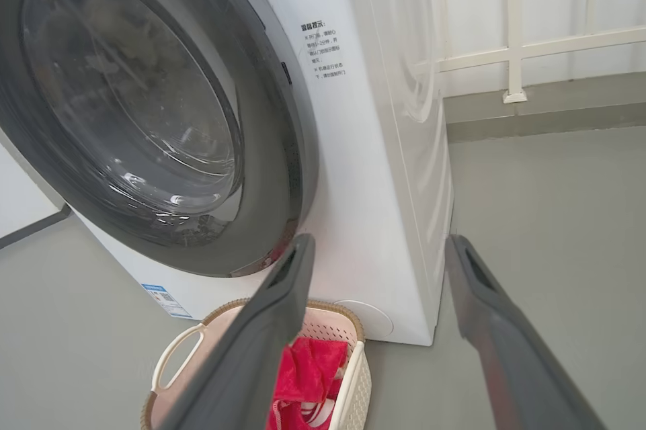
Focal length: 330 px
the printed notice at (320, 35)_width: 3.1 cm
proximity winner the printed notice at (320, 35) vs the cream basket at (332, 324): The printed notice
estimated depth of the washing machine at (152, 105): 43.2 cm
